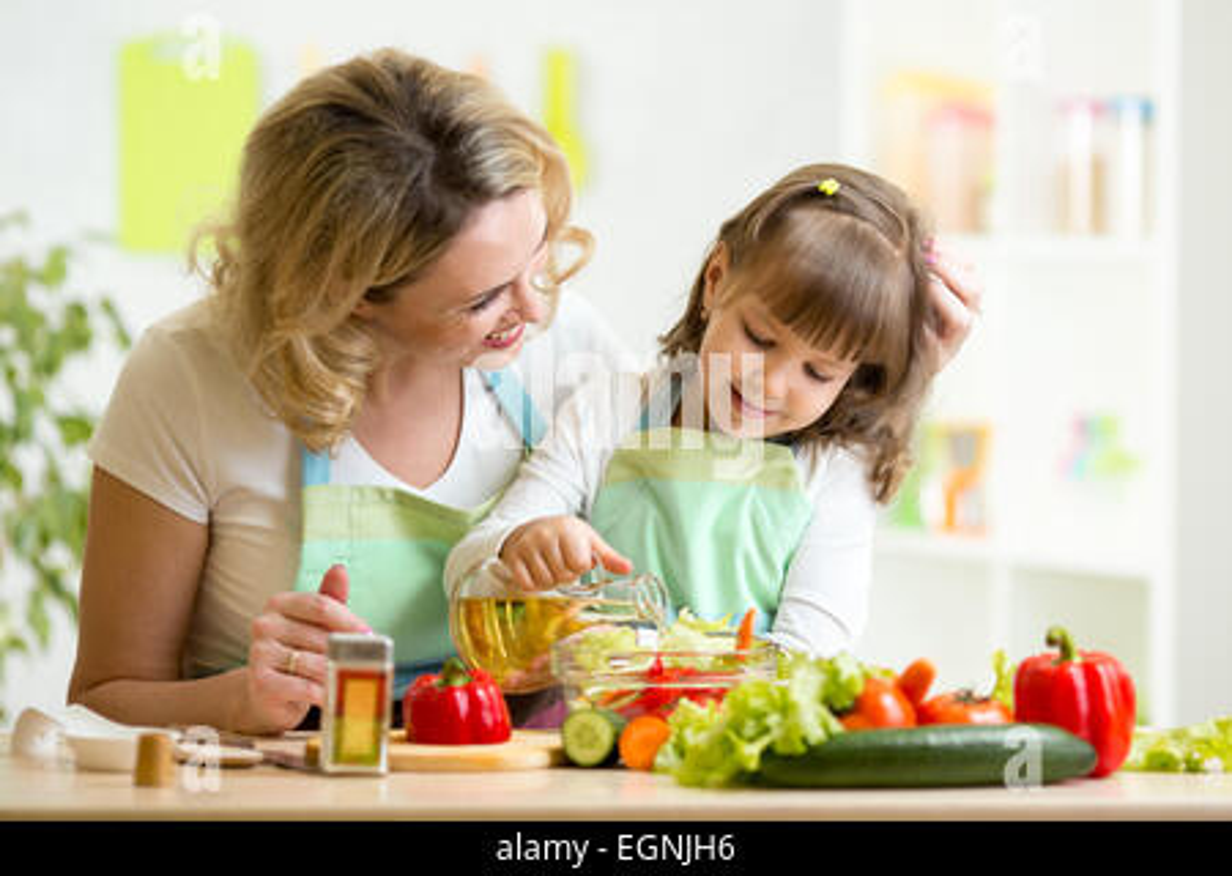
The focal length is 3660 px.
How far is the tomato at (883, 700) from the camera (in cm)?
250.8
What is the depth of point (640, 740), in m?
2.583
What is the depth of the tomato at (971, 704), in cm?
253.4
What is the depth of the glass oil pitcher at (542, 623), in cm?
278.0
